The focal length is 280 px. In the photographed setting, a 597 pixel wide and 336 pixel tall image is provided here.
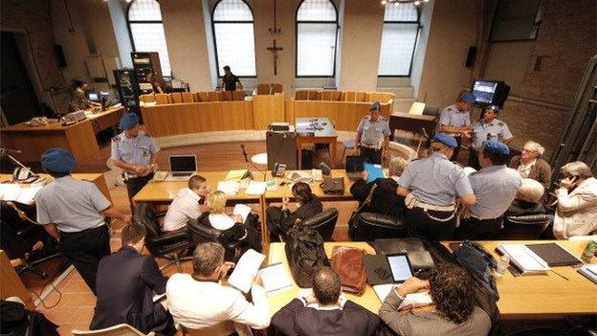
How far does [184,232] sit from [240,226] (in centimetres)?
71

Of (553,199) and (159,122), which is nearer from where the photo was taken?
(553,199)

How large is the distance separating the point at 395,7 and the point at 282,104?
6.18 metres

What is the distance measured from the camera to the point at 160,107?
23.6ft

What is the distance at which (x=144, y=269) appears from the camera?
2.10 m

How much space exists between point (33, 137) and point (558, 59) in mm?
11795

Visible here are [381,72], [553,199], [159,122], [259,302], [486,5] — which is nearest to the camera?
[259,302]

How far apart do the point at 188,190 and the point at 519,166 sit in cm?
413

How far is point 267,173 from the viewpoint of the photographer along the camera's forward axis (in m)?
4.16

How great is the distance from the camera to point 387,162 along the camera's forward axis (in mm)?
5910

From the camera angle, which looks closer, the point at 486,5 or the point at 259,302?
the point at 259,302

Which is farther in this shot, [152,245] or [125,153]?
[125,153]

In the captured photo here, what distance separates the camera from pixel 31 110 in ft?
28.2

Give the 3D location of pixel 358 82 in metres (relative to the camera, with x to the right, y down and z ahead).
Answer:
(2.10, -2.99, 9.89)

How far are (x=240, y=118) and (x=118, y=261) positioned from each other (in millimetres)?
6076

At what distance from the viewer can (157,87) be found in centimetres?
856

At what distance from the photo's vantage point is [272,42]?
997 cm

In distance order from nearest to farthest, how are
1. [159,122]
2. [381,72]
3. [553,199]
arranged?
[553,199] < [159,122] < [381,72]

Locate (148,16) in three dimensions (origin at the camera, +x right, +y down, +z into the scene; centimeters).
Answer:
(-547, -552, 1028)

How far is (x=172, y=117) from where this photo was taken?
24.2 ft

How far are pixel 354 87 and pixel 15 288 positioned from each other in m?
9.55

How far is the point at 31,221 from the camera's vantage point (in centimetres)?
319

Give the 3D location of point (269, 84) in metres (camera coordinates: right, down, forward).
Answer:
(-0.99, -2.84, 9.60)
